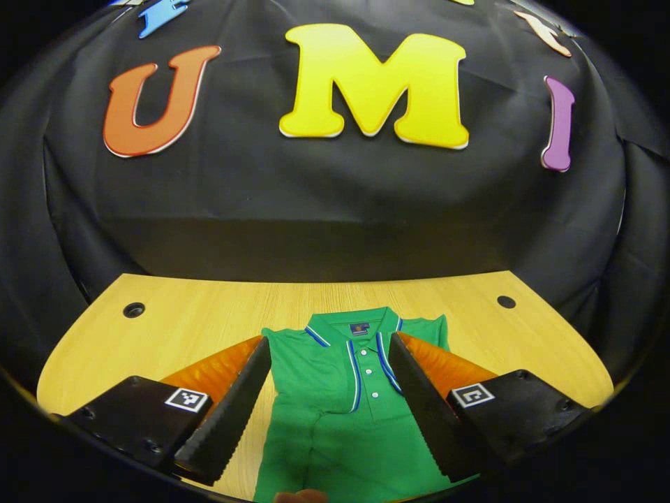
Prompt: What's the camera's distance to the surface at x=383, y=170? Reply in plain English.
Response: 0.329 meters.

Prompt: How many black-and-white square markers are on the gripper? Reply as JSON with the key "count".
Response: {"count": 2}

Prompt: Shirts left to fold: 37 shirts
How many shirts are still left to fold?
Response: There are 37 shirts left to fold.

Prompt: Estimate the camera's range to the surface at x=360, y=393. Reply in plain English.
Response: 0.236 meters.

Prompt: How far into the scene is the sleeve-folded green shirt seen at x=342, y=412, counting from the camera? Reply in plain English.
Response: The camera is 0.209 meters from the sleeve-folded green shirt seen at x=342, y=412.

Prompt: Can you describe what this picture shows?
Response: A wide-angle gripper camera looks down at a green polo shirt lying on a light wooden table, with a black cloth behind it carrying large colourful letters.

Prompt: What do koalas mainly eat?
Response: Eucalyptus leaves

